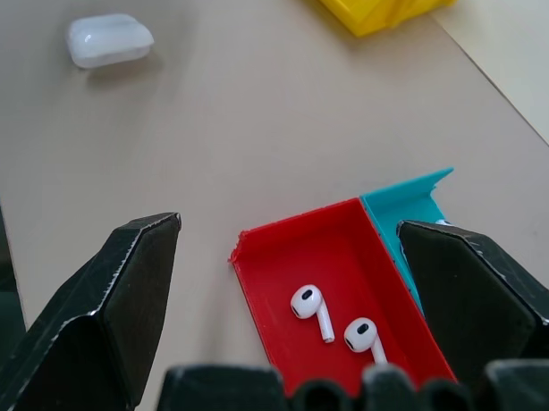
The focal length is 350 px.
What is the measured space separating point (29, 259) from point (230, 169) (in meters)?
0.117

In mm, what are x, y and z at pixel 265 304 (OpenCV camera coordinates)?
(-5, 53, 187)

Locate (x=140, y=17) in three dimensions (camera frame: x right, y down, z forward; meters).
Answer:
(-0.100, -0.142, 0.261)

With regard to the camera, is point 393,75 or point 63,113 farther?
point 393,75

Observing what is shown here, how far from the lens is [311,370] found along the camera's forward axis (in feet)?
0.588

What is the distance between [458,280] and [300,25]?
0.274m

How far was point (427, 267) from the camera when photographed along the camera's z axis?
89 millimetres

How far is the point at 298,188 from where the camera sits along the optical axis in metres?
0.222

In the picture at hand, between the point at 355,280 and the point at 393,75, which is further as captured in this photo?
the point at 393,75

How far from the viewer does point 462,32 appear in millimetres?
334

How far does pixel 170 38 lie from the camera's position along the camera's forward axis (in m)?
0.258

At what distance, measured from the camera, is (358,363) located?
184 mm

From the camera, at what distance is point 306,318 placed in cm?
18.8

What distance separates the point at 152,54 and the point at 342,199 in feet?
0.552

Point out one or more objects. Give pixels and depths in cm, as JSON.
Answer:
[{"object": "red tray", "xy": [275, 272], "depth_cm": 19.5}, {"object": "earbuds", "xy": [325, 323], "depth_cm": 18.5}]

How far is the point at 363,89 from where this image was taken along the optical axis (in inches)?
10.78

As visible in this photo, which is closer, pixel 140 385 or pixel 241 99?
pixel 140 385

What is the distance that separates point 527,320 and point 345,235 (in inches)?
5.89
